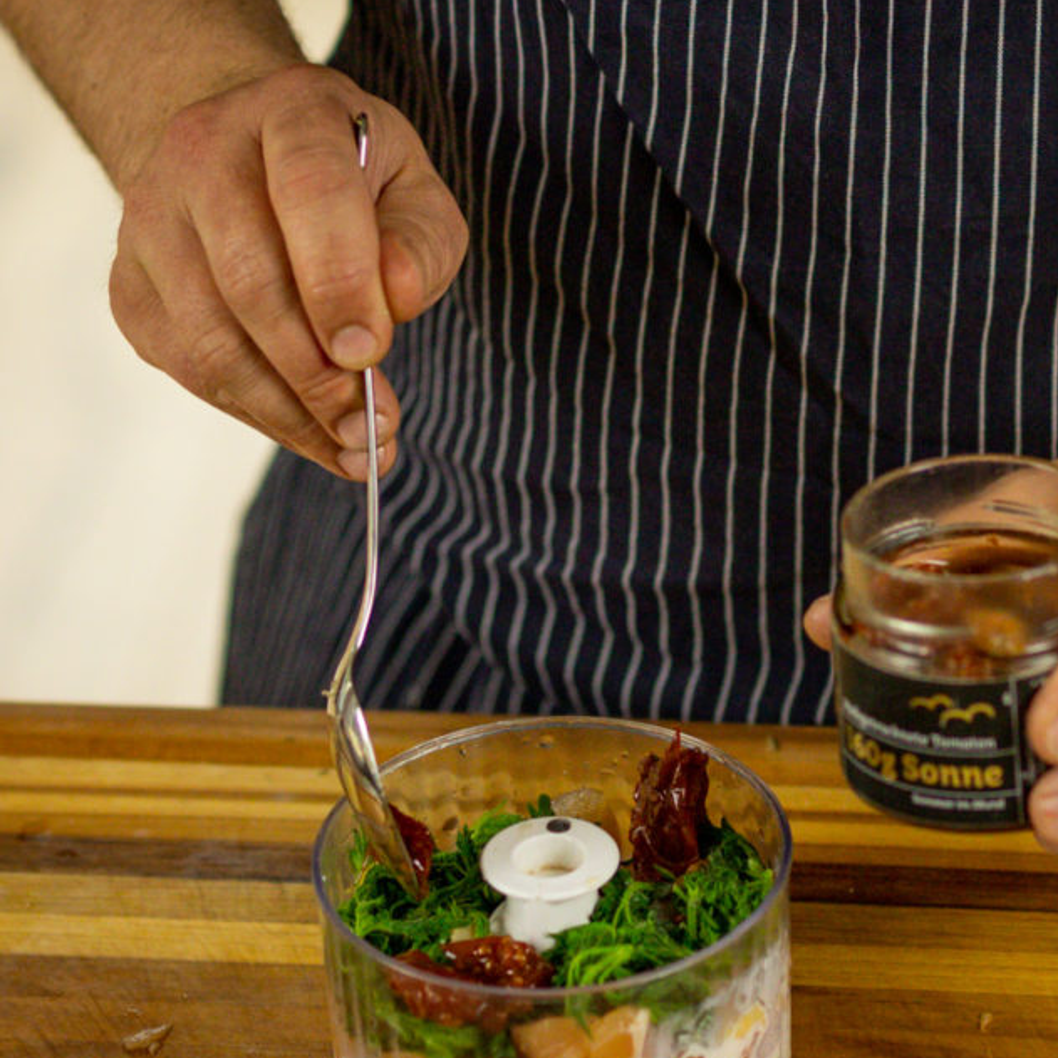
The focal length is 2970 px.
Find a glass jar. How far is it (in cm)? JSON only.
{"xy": [959, 627], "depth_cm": 67.7}
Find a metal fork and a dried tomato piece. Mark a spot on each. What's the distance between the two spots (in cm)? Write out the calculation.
Metal fork: at (346, 698), depth ≈ 77.3 cm
Dried tomato piece: at (477, 969), depth ≈ 70.4 cm
Offset across the image ≈ 7.5 cm
Depth offset = 77.3 - 70.4 = 6.9 cm
Total distance = √(offset across the image² + depth offset²) = √(7.5² + 6.9²) = 10.2 cm
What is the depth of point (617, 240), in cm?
94.0
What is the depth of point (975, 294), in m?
0.909
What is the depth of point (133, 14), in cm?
94.5
